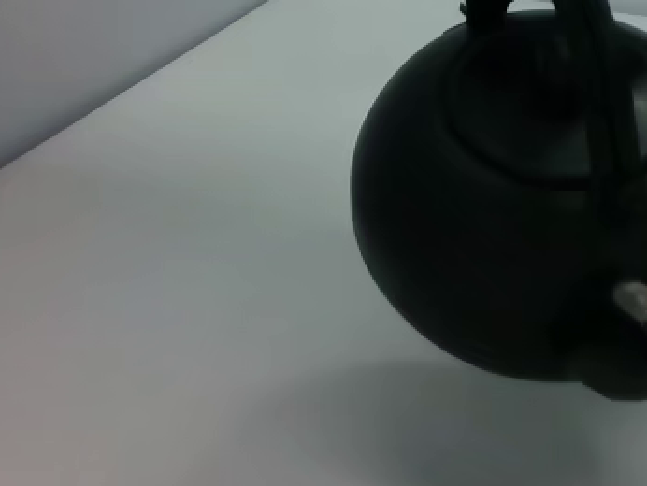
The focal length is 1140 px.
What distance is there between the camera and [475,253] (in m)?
0.32

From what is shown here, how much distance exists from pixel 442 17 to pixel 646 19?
0.493ft

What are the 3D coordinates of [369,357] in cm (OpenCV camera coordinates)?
(1.8, 4.6, 45.9)

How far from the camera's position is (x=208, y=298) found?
0.50 metres

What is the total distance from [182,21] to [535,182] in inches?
18.54

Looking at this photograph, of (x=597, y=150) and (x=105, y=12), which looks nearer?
(x=597, y=150)

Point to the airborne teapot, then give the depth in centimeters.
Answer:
[552,208], 31.4 centimeters

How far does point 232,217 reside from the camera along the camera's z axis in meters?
0.56

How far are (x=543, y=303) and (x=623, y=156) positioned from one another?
4.7 centimetres

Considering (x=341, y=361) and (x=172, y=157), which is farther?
(x=172, y=157)

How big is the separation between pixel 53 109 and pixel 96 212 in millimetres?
102

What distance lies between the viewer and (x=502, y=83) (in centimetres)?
33.7

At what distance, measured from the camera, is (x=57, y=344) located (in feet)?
1.54

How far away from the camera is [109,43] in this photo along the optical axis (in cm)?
67.3

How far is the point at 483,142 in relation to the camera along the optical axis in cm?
32.7

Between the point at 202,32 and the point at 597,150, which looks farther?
the point at 202,32

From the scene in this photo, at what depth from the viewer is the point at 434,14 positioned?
2.702ft

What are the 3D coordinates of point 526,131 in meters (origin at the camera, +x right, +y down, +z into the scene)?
(0.059, -0.032, 0.325)
